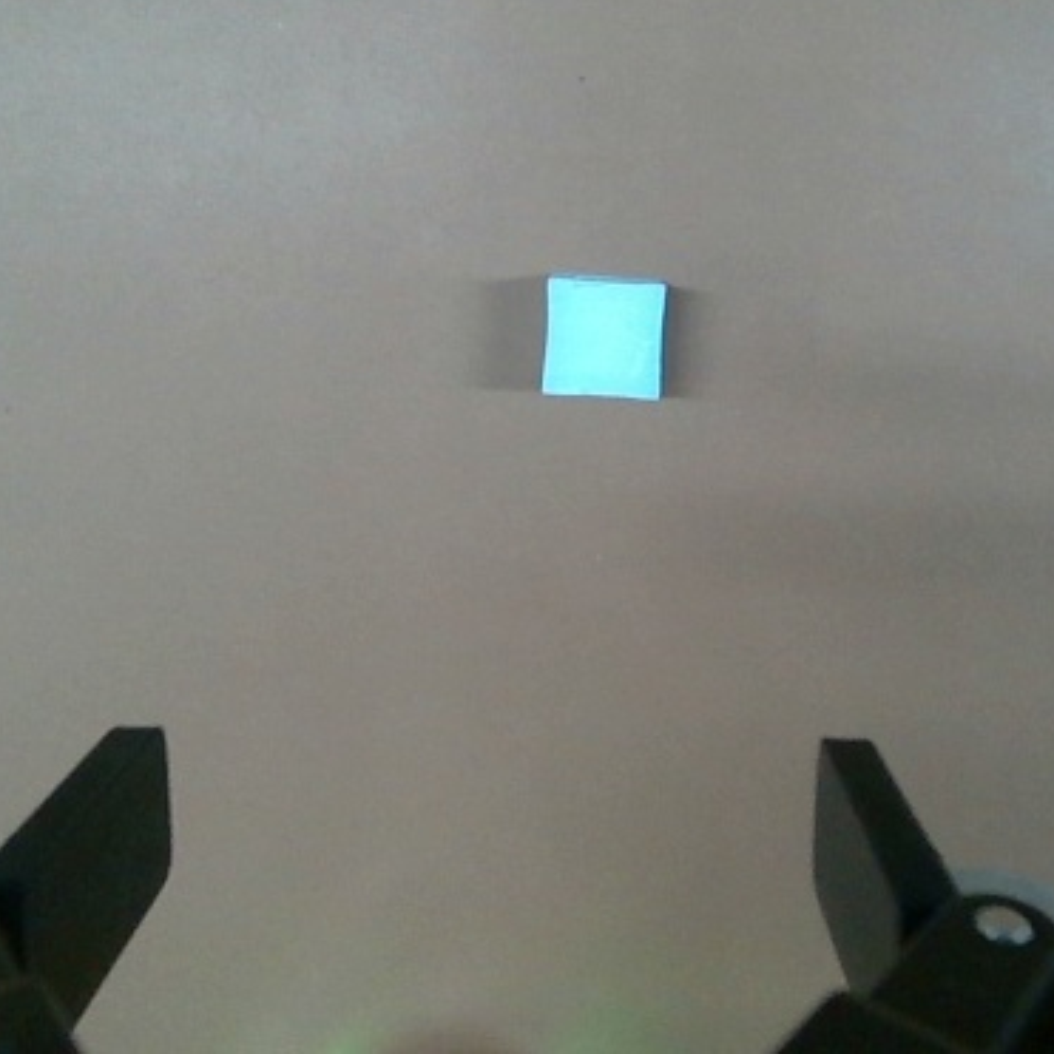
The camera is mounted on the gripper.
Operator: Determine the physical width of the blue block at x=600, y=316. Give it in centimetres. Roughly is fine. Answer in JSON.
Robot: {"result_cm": 6}
